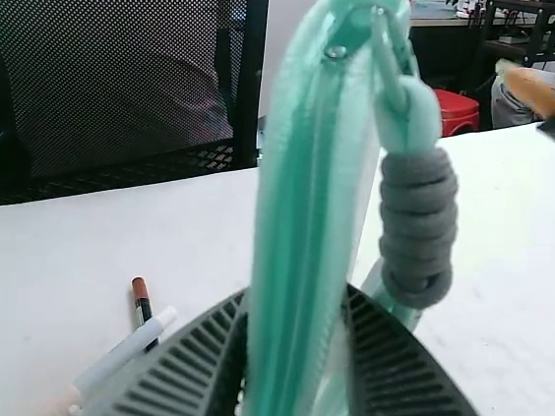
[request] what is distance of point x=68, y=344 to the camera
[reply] About 27.3 cm.
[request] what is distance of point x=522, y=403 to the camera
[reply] About 30.5 cm.
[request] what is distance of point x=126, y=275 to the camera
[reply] About 32.5 cm.
